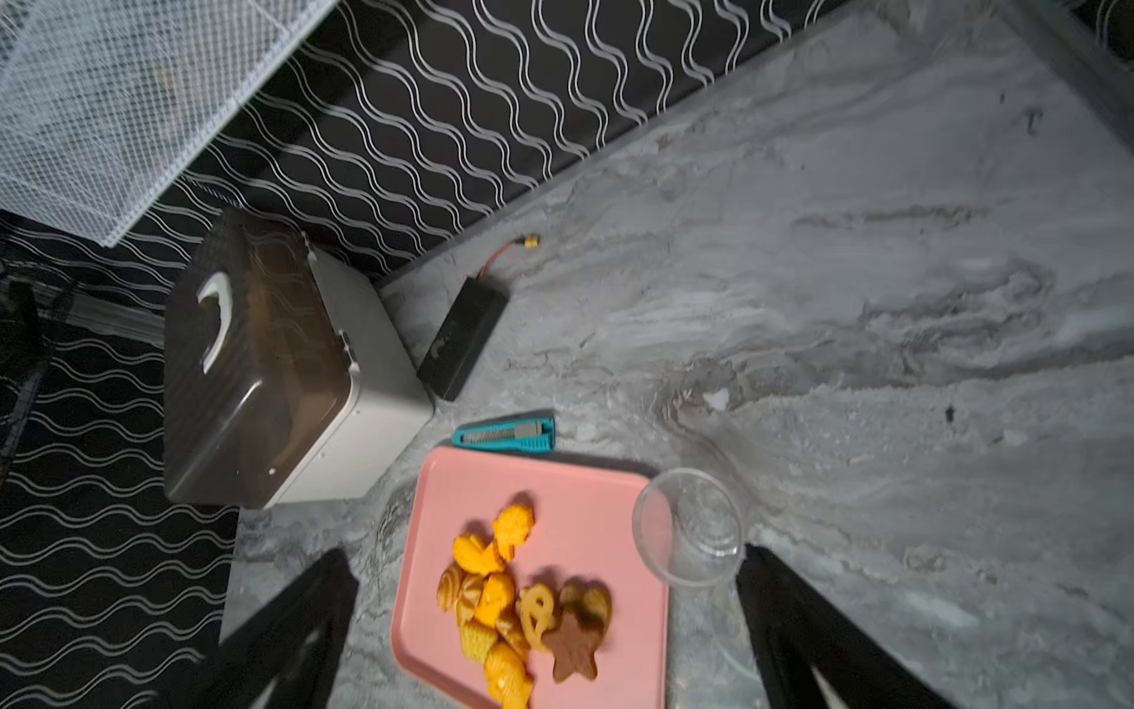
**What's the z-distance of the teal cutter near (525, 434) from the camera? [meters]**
0.430 m.

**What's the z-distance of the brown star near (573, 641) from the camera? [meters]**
0.329 m.

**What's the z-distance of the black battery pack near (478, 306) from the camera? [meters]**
0.501 m.

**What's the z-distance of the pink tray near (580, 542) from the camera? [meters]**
0.378 m.

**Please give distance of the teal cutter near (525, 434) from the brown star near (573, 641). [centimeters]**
17.8 cm.

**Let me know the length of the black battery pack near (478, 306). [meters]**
0.142 m.

